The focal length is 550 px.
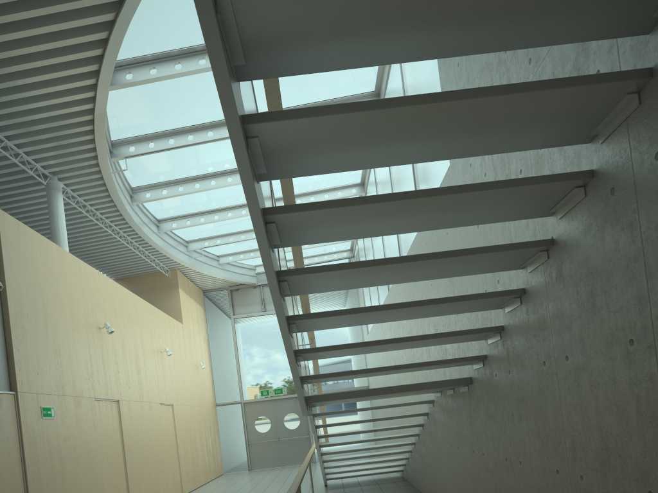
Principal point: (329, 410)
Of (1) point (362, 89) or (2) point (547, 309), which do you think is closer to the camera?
(2) point (547, 309)

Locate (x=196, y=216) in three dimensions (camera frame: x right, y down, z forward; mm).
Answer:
(-2824, -4134, 11675)

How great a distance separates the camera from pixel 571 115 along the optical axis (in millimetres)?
2208

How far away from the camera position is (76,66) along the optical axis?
18.8 ft

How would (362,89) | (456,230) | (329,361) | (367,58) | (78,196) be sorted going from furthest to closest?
(329,361), (78,196), (362,89), (456,230), (367,58)

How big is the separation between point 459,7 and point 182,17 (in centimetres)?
554

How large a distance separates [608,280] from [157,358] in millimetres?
10042

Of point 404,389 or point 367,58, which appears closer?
point 367,58

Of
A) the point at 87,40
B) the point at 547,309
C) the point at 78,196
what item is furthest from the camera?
the point at 78,196

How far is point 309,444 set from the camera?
55.1 ft

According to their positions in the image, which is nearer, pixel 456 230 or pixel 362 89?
pixel 456 230

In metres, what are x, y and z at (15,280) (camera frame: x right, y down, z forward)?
(-3.59, -1.48, 6.24)

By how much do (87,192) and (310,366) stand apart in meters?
8.95

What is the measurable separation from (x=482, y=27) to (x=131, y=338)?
29.5 feet

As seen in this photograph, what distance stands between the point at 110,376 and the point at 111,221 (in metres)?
3.28

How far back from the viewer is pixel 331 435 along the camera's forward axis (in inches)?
304

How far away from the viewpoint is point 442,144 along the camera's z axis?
233 centimetres

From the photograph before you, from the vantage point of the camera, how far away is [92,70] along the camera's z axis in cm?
593

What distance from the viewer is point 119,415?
8.94 m

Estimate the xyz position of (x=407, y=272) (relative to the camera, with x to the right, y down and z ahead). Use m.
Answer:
(0.45, -0.80, 3.18)

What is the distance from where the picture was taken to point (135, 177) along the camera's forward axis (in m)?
9.47

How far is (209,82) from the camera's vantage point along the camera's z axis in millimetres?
7204

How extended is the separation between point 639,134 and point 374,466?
28.0 ft
